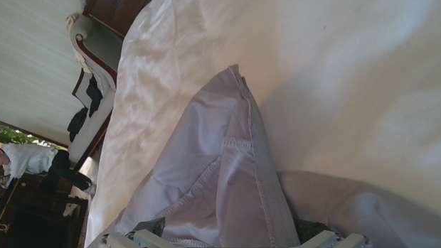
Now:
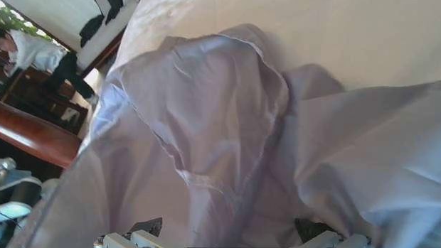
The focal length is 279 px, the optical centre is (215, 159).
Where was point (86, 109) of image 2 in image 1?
[86, 200]
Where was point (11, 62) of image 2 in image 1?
[5, 174]
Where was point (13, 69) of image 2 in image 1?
[8, 181]
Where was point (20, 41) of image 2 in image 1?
[12, 153]
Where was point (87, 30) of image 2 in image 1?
[73, 125]
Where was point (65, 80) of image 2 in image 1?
[61, 177]
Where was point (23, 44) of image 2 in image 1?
[14, 155]
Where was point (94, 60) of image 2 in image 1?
[85, 151]
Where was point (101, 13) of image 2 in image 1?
[84, 106]
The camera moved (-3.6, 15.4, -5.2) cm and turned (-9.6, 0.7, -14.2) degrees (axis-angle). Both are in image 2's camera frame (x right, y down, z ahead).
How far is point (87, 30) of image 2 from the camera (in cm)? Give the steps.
Same point in image 1: (73, 125)
Lens distortion: small
Without the rotation = (73, 125) rotated by (9.6, -0.7, 14.2) degrees = (81, 39)
Parallax in y = 39 - 30 = 9 px, too small to triangulate
Depth by eye ≈ 354.4 cm
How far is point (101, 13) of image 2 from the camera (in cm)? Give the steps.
Same point in image 1: (84, 106)
Lens distortion: small
Without the rotation = (84, 106) rotated by (9.6, -0.7, 14.2) degrees = (96, 22)
Parallax in y = 22 - 13 = 9 px, too small to triangulate
Depth by eye ≈ 342.8 cm
